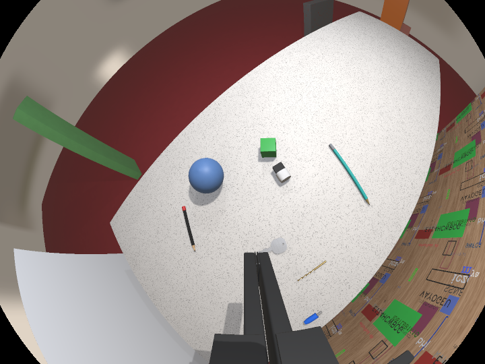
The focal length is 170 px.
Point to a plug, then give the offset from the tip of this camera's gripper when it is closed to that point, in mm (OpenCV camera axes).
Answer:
[281,172], offset (59, -83, 165)

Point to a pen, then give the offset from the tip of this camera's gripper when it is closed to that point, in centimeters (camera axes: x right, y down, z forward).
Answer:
[350, 173], offset (19.2, -8.3, 14.8)

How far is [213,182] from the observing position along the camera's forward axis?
287mm

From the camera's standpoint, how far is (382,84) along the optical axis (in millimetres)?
307

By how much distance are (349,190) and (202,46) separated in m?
2.559

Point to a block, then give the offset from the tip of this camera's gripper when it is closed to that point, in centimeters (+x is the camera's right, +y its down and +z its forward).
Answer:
[268,148], offset (3.6, -12.8, 17.5)

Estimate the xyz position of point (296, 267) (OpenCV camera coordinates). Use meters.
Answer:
(0.094, 0.149, 0.262)

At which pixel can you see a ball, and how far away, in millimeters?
(206, 175), 278 millimeters

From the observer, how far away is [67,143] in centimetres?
64.6

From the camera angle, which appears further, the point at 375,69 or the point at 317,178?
the point at 375,69

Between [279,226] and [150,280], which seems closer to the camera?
[279,226]

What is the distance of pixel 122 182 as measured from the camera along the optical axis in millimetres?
1411

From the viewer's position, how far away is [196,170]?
28.0 cm

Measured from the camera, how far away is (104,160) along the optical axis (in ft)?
3.181

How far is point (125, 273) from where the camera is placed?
475 mm

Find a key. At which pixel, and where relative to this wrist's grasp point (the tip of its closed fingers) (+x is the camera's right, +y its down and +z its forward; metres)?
(276, 246), offset (0.049, 0.046, 0.149)

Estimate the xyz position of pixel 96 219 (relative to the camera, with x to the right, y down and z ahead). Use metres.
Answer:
(-1.699, 0.434, 1.411)

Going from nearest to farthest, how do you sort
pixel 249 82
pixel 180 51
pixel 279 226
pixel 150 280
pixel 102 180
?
pixel 279 226 → pixel 150 280 → pixel 249 82 → pixel 102 180 → pixel 180 51

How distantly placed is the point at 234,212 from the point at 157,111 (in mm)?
1737

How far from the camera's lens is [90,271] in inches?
13.40

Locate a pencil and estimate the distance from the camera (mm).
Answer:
(188, 228), 319 mm

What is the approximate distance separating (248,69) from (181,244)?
1674 mm

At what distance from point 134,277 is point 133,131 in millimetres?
1661
